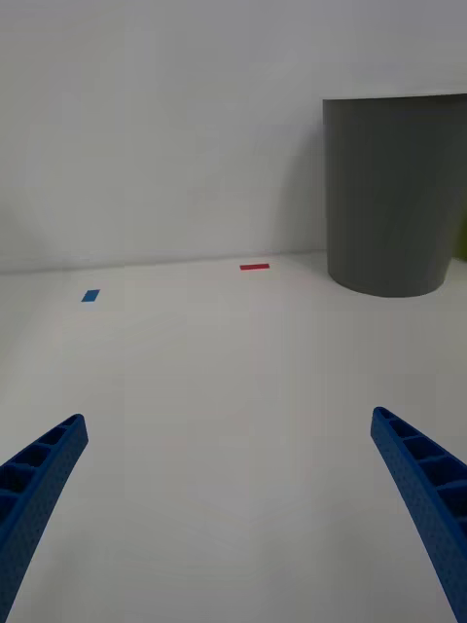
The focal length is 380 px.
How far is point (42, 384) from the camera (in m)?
0.376
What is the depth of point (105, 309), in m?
0.506
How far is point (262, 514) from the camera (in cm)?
24.0
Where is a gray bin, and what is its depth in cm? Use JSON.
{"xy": [396, 191], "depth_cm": 41.7}
